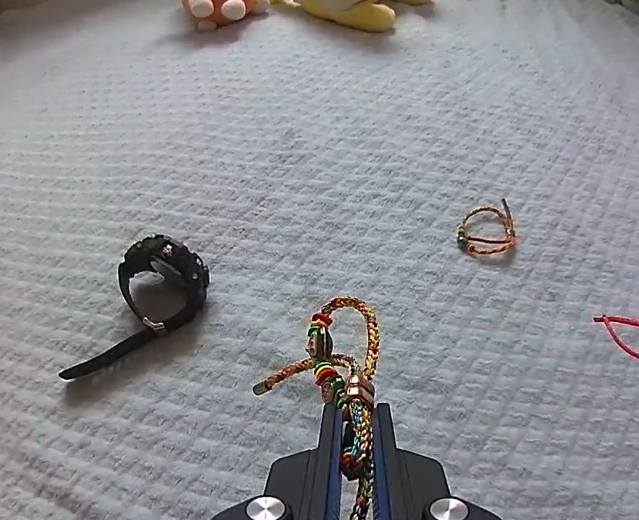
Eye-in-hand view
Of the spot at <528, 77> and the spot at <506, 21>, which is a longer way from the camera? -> The spot at <506, 21>
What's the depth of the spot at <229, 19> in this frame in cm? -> 64.4 centimeters
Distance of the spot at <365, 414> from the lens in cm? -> 11.9 centimeters
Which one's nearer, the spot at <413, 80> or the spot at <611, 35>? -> The spot at <413, 80>
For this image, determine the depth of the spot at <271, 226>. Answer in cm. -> 39.7 centimeters
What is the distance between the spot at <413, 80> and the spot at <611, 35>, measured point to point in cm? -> 53.3 centimeters
